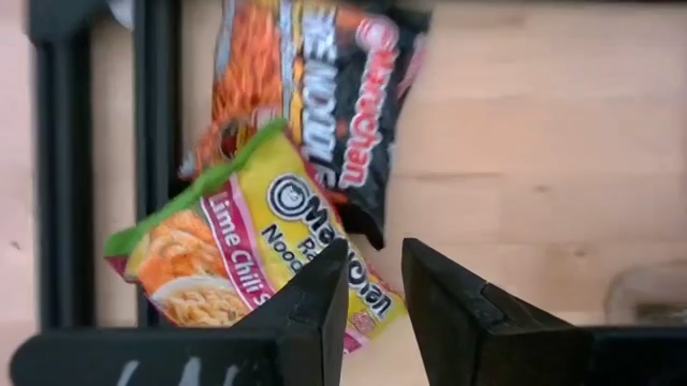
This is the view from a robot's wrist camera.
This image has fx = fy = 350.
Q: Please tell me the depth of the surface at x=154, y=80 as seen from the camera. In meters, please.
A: ~0.197 meters
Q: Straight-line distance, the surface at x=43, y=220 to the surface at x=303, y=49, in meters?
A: ~0.174 meters
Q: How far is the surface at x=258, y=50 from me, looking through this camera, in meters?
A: ~0.182 meters
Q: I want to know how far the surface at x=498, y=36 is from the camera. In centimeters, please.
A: ~22.6 centimeters
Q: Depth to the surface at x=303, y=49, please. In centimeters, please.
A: ~18.5 centimeters
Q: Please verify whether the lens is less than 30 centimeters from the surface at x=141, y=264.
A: Yes
